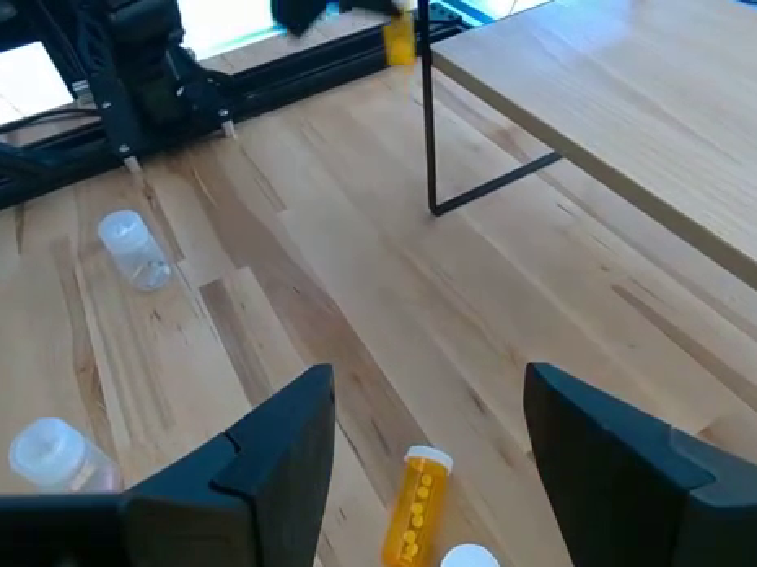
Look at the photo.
(1) Say the move that gets the fingers lined up with the white cap near (49, 447).
(A) right: 192 mm, down: 118 mm (B) right: 192 mm, up: 118 mm (C) left: 192 mm, up: 118 mm (D) left: 192 mm, down: 118 mm
Solution: (D)
(2) In the hand cam, gripper up or down to aim squarely at the orange bottle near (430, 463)?
(A) up (B) down
Solution: (B)
(3) How far past the fingertips, in the pointing direction, is the white cap near (49, 447)?
(A) 137 mm (B) 213 mm (C) 88 mm (D) 331 mm
Solution: (A)
